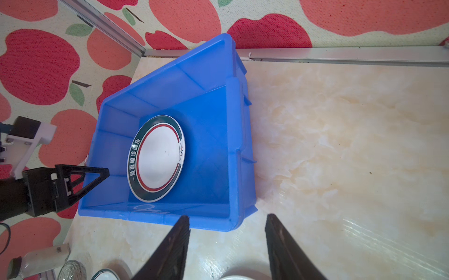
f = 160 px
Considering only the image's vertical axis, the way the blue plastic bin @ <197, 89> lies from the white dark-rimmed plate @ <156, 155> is up.
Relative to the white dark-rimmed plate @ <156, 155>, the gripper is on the right.
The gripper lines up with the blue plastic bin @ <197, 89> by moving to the left.
